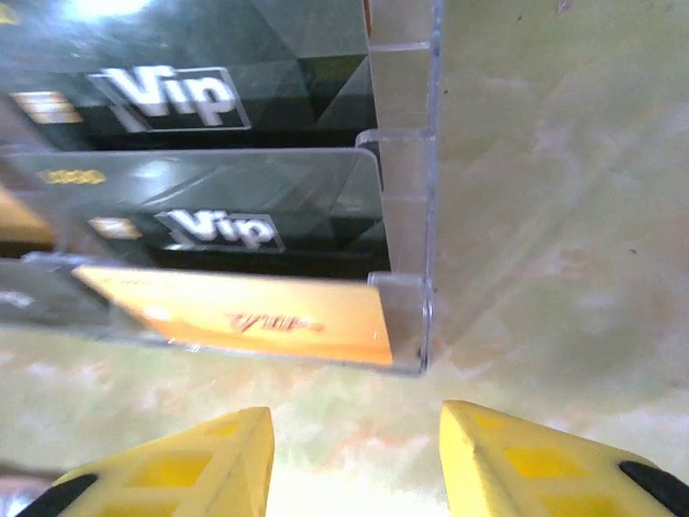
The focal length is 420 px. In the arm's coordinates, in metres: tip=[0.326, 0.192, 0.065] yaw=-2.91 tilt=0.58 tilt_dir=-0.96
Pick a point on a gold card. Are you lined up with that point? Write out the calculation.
Gold card: pixel (248, 313)
Spot straight below the gripper: (391, 379)
Gap right in the picture ~ -0.035 m
Gap up in the picture ~ 0.024 m
Picture right, in the arm's axes = (cos(yaw), sin(yaw)) = (cos(-2.91), sin(-2.91)) = (-0.973, -0.230)
Picture up, in the arm's axes = (-sin(yaw), cos(yaw)) = (0.230, -0.973)
Move = gap right * picture right + gap up * picture up = -0.035 * (-0.973, -0.230) + 0.024 * (0.230, -0.973) = (0.040, -0.015) m
New position = tip + move = (0.326, 0.192) + (0.040, -0.015) = (0.366, 0.177) m
Length of the move = sqrt(0.040**2 + (-0.015)**2) = 0.043 m
Lined up (within 0.02 m)? 0.043 >= 0.02, so no
